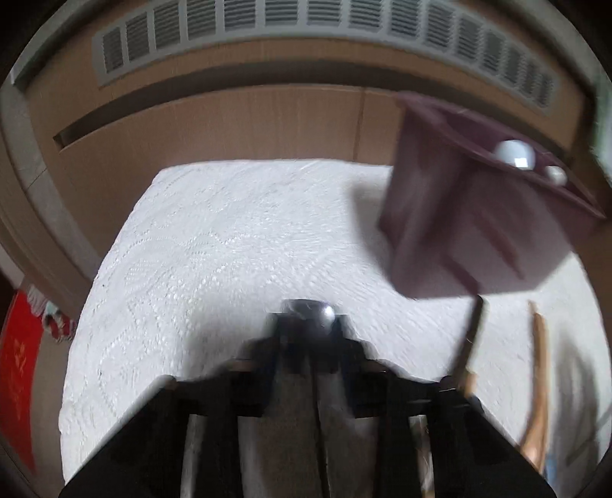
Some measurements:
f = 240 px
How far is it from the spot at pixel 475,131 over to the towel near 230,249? Around 19.9cm.
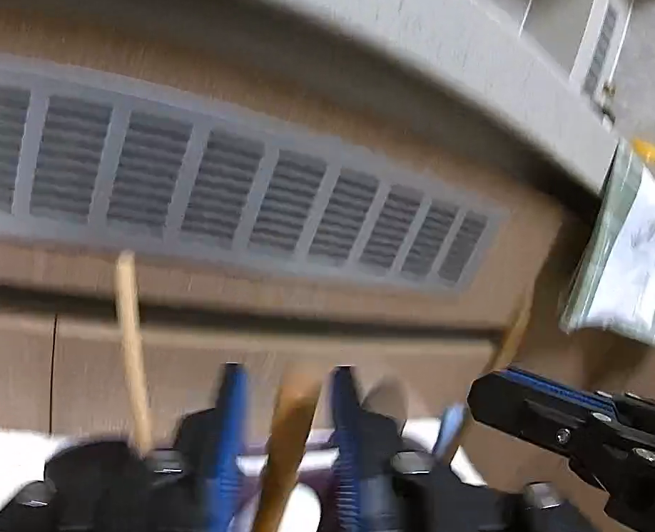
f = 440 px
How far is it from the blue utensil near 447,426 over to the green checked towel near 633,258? Around 41.3cm.
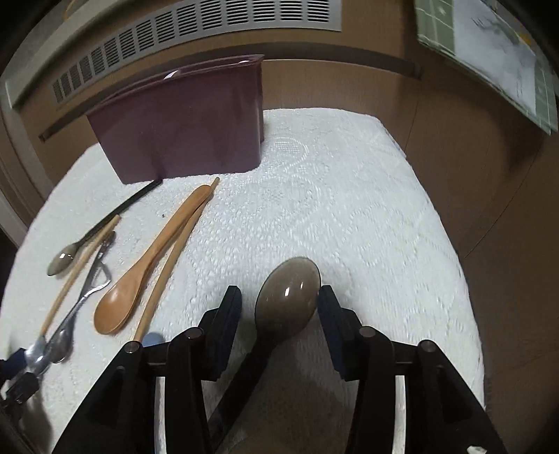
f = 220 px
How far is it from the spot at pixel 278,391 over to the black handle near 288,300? Around 5.1cm.
